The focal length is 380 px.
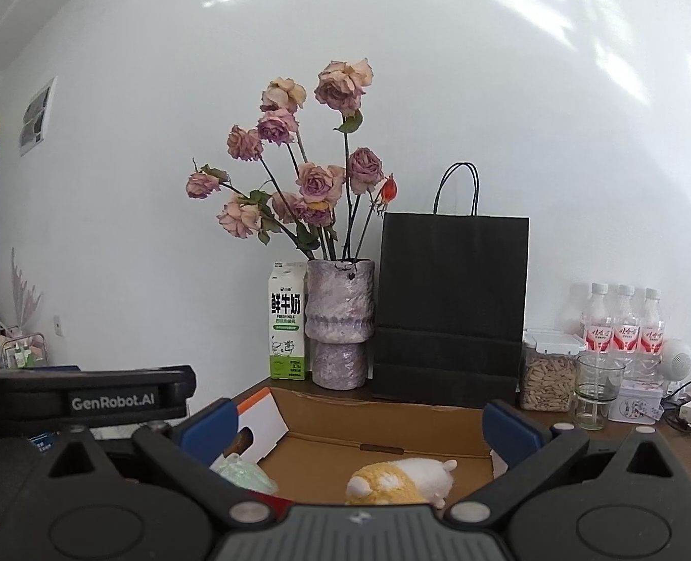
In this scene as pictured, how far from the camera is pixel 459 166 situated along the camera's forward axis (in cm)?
67.8

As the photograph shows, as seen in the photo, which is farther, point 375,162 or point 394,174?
point 394,174

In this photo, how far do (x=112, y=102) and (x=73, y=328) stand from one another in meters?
0.865

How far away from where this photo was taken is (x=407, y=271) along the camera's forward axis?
64.1 cm

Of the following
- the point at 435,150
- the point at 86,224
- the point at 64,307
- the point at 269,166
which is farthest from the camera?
the point at 64,307

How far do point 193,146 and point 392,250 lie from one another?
63.9 centimetres

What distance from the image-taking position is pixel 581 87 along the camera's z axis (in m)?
0.588

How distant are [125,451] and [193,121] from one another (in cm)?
102.8

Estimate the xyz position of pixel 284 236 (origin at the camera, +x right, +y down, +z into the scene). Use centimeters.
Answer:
(-13.7, -9.9, 83.4)

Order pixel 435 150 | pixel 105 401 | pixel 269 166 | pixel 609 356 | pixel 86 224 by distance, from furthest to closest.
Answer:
pixel 86 224 → pixel 269 166 → pixel 435 150 → pixel 609 356 → pixel 105 401

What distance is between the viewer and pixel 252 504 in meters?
0.056

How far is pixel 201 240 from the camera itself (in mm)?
918

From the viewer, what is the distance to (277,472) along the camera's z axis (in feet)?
1.327

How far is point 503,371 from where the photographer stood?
1.894ft

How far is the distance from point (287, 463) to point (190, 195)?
522 mm

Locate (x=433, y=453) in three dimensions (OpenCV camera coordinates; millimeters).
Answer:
(116, 226, 448)

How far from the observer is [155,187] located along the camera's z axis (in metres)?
0.970

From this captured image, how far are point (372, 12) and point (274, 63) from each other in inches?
10.63

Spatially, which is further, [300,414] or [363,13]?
[363,13]

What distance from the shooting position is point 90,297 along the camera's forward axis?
1.131m

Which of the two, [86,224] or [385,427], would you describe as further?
[86,224]

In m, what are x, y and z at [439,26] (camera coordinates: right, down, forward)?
(0.197, -0.568, 0.676)

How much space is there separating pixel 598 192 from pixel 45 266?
1.935 metres
